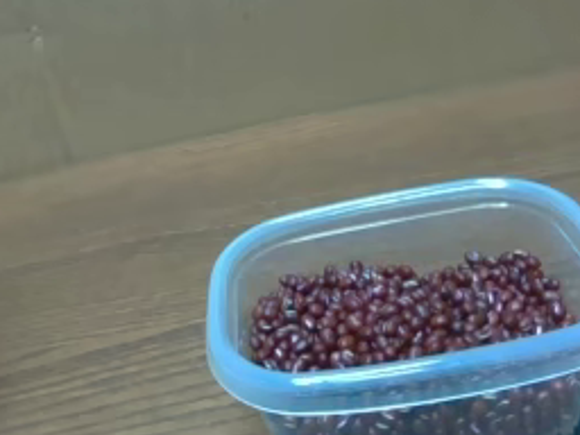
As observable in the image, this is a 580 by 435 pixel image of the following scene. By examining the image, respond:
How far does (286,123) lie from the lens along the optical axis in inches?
24.53

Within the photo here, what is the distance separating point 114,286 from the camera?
18.14 inches

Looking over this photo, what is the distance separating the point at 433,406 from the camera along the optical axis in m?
0.269

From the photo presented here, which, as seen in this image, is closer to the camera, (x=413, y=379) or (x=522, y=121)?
(x=413, y=379)

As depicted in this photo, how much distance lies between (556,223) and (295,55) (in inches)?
13.20

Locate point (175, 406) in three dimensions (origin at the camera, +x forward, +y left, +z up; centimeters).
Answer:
(36.3, 5.7, -9.2)

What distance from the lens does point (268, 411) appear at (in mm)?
266

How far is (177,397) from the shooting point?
368mm

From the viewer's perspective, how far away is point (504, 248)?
1.154 ft

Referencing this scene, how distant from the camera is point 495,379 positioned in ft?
0.851

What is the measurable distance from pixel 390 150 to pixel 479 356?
30.3cm

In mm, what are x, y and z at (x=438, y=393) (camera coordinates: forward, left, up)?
(260, -49, -59)

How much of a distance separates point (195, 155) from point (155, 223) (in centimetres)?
10.1

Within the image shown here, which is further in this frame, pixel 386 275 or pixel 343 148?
pixel 343 148

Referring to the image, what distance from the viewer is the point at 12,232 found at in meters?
0.545

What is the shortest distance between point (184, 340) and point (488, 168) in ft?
0.770

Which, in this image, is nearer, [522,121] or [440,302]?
[440,302]

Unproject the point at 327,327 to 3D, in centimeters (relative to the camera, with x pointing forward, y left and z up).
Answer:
(31.4, -1.5, -4.5)

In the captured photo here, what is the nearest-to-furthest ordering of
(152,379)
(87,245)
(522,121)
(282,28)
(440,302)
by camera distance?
(440,302), (152,379), (87,245), (522,121), (282,28)

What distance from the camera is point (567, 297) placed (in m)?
0.318

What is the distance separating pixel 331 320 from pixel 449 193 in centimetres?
8.4

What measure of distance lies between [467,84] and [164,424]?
1.314 ft

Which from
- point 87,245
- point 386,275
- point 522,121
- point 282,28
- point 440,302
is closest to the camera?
point 440,302
